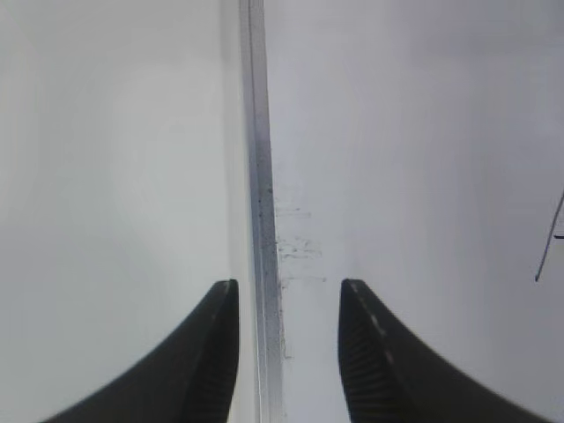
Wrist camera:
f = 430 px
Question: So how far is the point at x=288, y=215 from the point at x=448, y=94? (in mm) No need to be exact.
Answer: 157 mm

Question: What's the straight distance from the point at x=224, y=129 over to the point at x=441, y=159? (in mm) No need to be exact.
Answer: 166 mm

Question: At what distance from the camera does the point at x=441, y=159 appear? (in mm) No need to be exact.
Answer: 333 mm

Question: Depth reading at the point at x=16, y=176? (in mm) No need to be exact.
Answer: 302 mm

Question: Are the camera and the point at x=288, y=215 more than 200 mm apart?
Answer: Yes

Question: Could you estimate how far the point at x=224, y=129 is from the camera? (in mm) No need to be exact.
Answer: 323 mm

